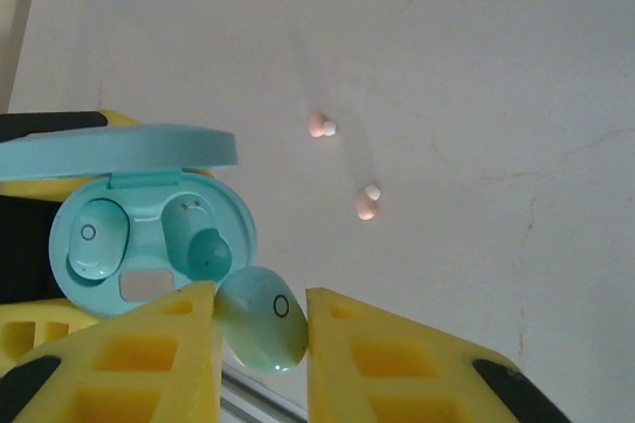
Operator: To stack the pale teal blob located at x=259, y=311 on top of the earbud located at x=98, y=238, which way across the picture must the pale teal blob be moved, left or right?
Robot: left
Operator: Measuring each object's horizontal distance from the right edge of the image, which is farther, the earbud located at x=98, y=238 or the pale teal blob?
Robot: the earbud
Operator: If a function returns true when its first argument is farther from the camera, does `check(the earbud located at x=98, y=238, the pale teal blob)` return true?
Robot: yes
